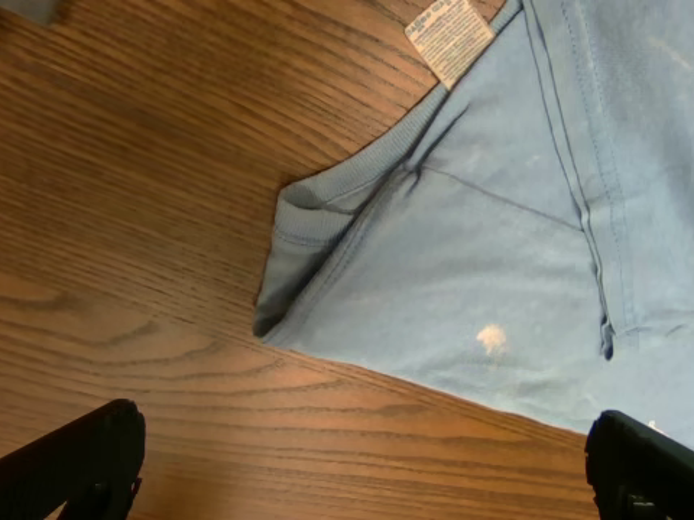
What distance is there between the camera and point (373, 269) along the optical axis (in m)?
0.211

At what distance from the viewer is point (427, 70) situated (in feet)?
0.610

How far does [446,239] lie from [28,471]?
0.564ft

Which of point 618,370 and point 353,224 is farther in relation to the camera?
point 618,370

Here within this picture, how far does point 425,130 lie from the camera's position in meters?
0.193

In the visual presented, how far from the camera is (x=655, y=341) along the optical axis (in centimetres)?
23.8

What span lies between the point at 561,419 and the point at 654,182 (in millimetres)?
136

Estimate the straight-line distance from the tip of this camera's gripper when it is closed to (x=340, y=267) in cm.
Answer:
11.9

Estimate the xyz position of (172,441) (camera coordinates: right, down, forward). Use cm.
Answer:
(-9.0, 9.4, 24.7)

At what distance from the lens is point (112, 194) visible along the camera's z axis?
7.79 inches

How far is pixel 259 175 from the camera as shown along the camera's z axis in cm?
19.8

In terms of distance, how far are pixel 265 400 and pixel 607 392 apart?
185 millimetres

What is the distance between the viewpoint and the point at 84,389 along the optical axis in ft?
0.761

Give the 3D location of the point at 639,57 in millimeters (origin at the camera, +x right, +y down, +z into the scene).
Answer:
(118, -82, 183)

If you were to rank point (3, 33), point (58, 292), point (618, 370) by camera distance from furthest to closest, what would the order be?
point (618, 370) > point (58, 292) > point (3, 33)

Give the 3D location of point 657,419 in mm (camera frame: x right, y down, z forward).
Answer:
(179, 92, 261)

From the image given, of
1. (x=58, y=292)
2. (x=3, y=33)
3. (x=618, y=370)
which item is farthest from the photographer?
(x=618, y=370)

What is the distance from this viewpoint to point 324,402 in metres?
0.243

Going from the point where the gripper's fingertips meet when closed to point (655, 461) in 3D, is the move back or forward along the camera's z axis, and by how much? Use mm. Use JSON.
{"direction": "back", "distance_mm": 23}

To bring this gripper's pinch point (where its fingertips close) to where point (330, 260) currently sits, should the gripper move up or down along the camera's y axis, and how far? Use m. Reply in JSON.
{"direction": "up", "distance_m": 0.034}

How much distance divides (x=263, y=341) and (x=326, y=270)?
0.155 feet

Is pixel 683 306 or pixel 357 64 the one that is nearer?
pixel 357 64

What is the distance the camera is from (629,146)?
0.643 feet

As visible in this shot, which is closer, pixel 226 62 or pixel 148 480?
pixel 226 62

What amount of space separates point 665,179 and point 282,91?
17.1 centimetres

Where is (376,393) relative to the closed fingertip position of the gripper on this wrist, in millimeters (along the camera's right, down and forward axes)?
(12, 35, 148)

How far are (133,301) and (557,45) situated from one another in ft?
0.690
